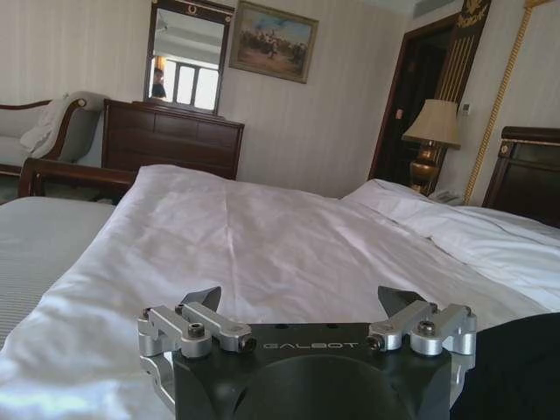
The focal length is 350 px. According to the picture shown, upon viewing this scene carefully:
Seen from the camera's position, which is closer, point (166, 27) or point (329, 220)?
point (329, 220)

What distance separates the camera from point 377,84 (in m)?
3.742

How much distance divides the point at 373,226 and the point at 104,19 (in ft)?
10.232

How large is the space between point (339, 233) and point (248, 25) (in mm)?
2883

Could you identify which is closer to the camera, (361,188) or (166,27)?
(361,188)

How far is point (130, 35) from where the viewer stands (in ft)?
10.185

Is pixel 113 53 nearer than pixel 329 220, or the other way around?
pixel 329 220

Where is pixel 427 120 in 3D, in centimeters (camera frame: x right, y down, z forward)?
(106.9, -69.3, 253.9)

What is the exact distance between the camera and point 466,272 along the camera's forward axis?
1.026m

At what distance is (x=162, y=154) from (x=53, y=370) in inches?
110.96

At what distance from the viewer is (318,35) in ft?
11.359

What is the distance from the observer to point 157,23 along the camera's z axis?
3082 millimetres

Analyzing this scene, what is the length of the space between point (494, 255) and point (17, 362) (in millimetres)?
1125

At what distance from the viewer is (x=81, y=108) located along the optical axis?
8.350 ft

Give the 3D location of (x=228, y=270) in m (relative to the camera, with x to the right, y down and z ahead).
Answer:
(-0.104, 0.110, 0.677)

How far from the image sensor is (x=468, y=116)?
2.609m

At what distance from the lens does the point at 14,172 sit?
8.474 ft

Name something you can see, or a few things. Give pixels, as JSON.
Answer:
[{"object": "clothes", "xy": [516, 363]}]
